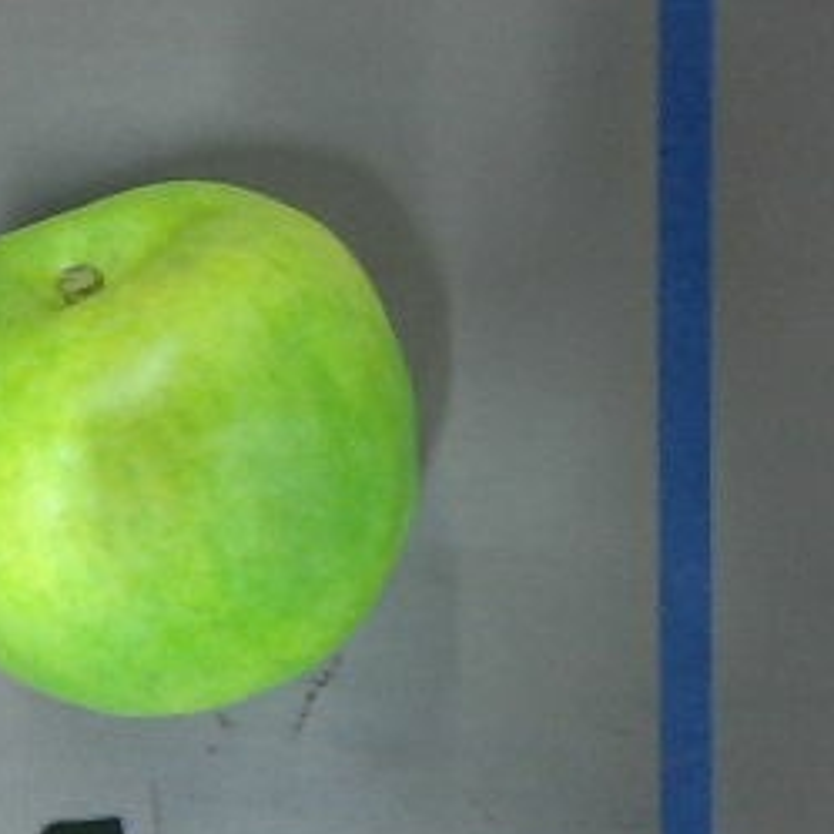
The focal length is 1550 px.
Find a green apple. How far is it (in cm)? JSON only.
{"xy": [139, 417], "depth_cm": 21.8}
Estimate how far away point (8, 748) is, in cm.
29.1
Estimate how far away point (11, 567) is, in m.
0.217
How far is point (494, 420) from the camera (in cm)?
28.7
